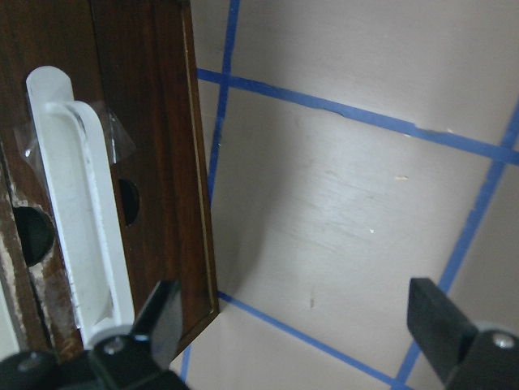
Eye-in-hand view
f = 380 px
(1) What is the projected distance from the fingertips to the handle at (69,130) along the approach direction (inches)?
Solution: 3.7 inches.
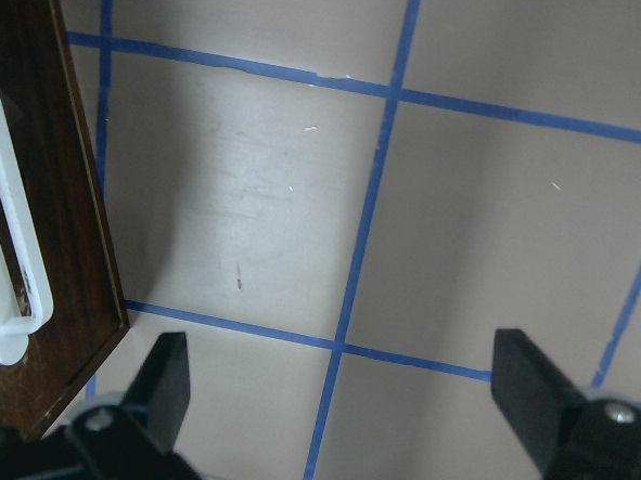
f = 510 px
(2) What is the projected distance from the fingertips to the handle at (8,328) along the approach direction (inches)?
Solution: 5.4 inches.
